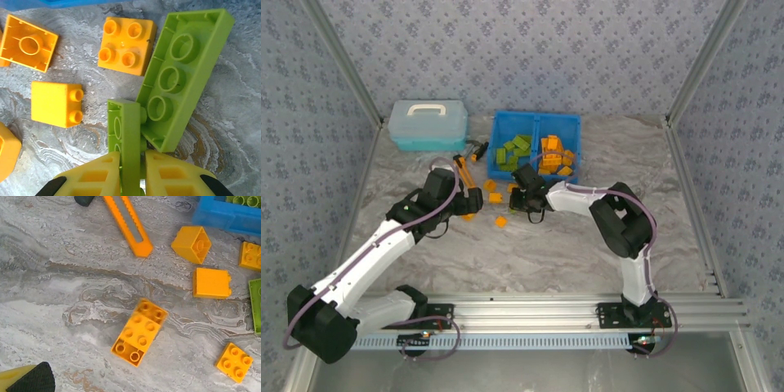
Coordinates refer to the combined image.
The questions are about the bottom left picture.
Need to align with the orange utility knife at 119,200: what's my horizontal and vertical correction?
5.9 centimeters to the left / 4.1 centimeters up
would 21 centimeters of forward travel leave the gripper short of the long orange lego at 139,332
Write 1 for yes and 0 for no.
0
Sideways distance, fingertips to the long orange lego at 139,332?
2.9 centimeters to the left
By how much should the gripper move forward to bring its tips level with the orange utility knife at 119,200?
roughly 23.4 centimeters
